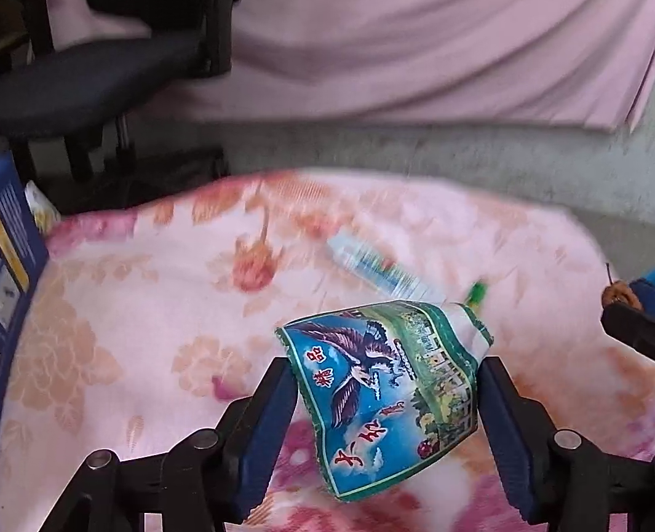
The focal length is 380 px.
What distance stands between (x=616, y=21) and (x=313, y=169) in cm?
102.5

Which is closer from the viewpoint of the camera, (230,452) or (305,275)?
(230,452)

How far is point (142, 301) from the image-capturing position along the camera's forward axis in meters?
0.18

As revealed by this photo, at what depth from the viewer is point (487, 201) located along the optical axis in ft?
0.97

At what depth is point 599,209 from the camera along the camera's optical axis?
1205mm

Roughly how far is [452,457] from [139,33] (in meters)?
1.01

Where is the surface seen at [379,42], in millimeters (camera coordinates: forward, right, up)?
(797, 108, 542)

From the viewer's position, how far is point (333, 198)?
0.881ft

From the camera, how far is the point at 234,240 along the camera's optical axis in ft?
0.75

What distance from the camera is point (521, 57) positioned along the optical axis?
2.548ft

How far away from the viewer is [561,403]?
0.16m

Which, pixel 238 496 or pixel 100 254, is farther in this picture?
pixel 100 254

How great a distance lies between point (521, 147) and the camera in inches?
41.27

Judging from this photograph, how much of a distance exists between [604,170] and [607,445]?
1.35 metres

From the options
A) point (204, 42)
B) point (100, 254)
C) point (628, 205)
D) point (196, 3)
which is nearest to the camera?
point (100, 254)

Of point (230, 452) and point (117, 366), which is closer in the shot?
point (230, 452)

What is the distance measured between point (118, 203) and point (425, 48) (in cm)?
80.7

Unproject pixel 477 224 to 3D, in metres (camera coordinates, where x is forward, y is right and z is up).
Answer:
(0.270, 0.113, 0.032)

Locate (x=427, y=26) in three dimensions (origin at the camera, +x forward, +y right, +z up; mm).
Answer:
(760, 222, 586)

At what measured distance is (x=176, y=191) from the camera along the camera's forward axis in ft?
2.67

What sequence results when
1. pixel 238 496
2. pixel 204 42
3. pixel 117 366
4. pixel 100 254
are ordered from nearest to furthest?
pixel 238 496
pixel 117 366
pixel 100 254
pixel 204 42

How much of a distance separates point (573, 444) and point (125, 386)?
6.32 inches

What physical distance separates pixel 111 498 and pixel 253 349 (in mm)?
113
